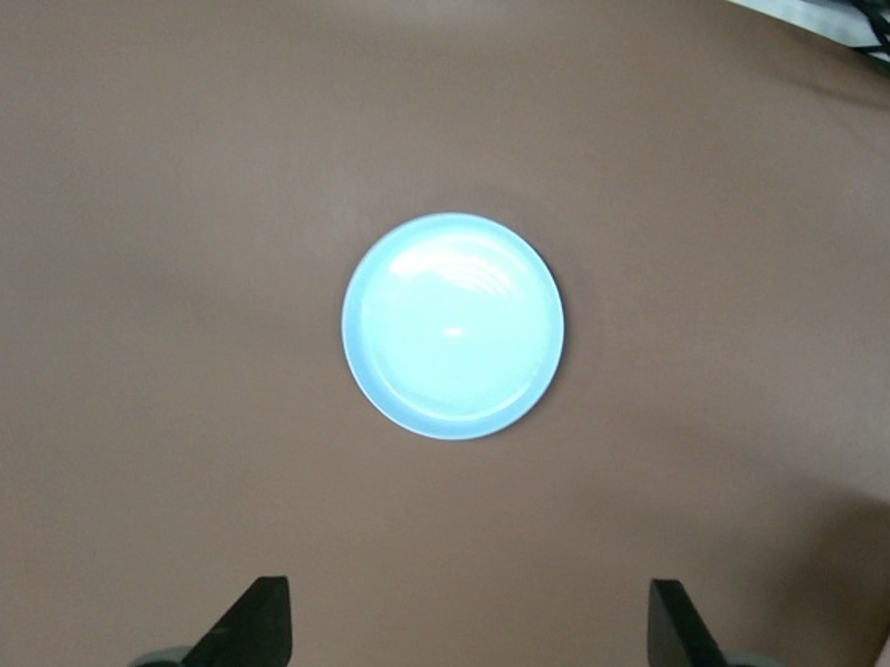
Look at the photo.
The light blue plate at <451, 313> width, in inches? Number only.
7.3

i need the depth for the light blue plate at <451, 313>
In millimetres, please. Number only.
512

